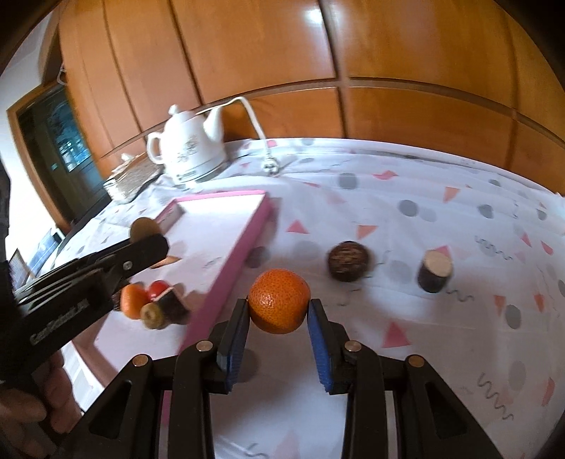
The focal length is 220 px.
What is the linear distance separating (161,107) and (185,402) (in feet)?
2.588

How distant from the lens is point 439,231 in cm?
21.8

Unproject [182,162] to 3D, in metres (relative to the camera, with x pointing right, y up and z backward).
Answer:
(-0.206, 0.182, -0.414)

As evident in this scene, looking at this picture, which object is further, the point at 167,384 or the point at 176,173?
the point at 176,173

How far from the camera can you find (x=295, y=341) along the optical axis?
0.166 meters

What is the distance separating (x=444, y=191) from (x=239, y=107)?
1.567ft

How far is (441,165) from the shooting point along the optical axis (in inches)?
11.99

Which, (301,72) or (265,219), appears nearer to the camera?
(265,219)

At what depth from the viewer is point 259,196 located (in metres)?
0.292

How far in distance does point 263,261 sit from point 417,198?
23.4 centimetres

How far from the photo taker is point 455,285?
16.5cm

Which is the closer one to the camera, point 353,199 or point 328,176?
point 353,199

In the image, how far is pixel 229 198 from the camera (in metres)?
0.314

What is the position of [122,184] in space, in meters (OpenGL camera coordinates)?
(-0.460, 0.184, -0.509)

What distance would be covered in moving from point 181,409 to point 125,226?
0.502 metres

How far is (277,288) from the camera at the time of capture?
0.366 feet

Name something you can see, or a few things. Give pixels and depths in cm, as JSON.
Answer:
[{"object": "dark round fruit", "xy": [349, 260], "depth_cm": 19.4}, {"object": "orange fruit", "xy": [132, 300], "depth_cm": 18.8}, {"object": "patterned cloth", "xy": [441, 211], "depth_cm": 23.7}, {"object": "dark cut cylinder", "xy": [433, 270], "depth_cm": 15.9}, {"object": "pink tray", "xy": [243, 243], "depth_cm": 23.1}]

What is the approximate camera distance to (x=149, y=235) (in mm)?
128
